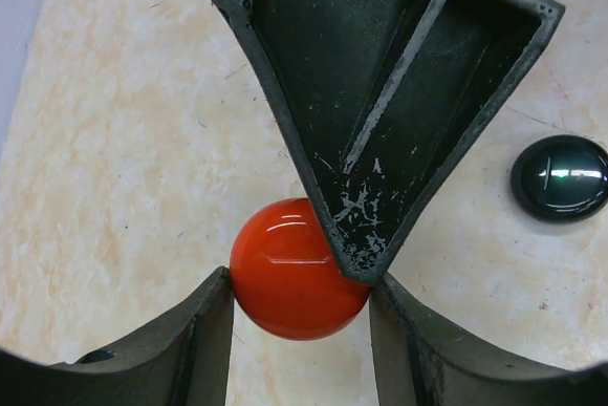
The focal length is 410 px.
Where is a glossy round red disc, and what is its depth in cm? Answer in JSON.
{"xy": [290, 289], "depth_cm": 13.2}
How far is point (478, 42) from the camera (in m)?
0.090
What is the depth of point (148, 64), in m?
0.425
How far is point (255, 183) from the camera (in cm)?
32.9
